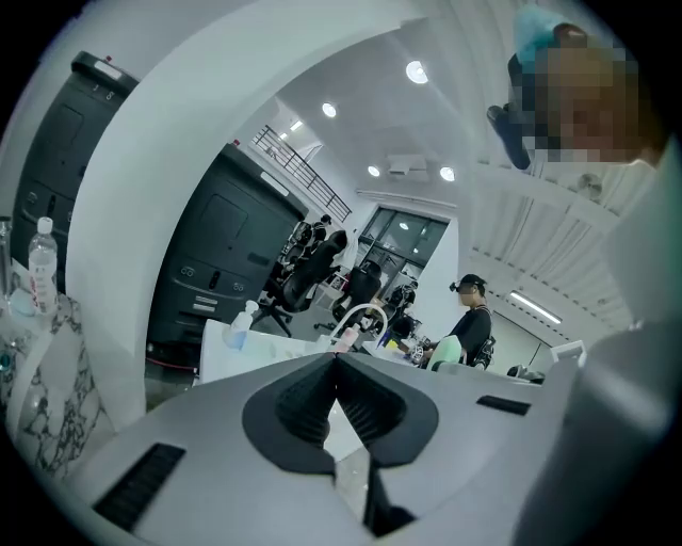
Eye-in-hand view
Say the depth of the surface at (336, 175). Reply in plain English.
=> The surface at (336, 175) sits about 5.94 metres away.
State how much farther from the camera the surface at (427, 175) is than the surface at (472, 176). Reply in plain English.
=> Roughly 3.05 metres farther from the camera.
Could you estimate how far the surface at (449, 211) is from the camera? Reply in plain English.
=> Somewhere near 4.53 metres.
